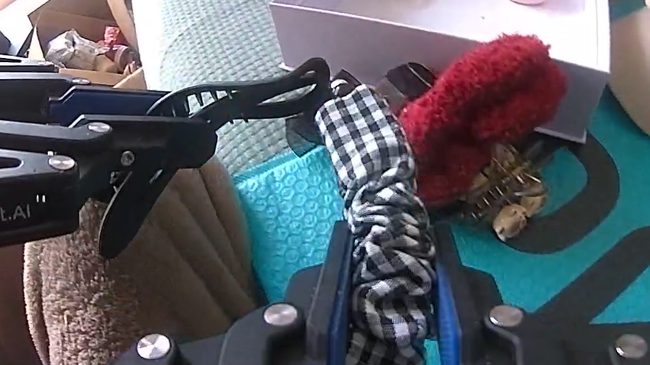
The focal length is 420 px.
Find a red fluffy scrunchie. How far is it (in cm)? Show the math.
Pixel: (507, 86)
Edges: (441, 73), (501, 142)
Size in pixels = √((501 - 441)² + (142 - 73)²) = 91 px
Real size ≈ 4.3 cm
Depth = focal length × real size / size in pixels = 420 × 4.3 / 91 = 19.8 cm
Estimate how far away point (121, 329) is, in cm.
13.6
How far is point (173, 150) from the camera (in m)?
0.131
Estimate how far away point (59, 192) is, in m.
0.076
